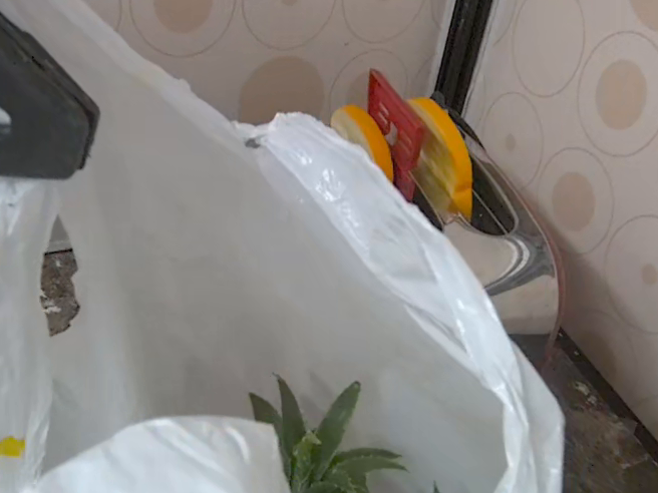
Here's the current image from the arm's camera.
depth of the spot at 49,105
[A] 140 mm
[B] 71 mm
A
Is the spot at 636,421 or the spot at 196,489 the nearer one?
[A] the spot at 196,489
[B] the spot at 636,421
A
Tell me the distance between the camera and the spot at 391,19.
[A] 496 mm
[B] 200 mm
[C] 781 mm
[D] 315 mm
C
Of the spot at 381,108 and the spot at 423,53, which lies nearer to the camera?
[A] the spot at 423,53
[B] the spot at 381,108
B
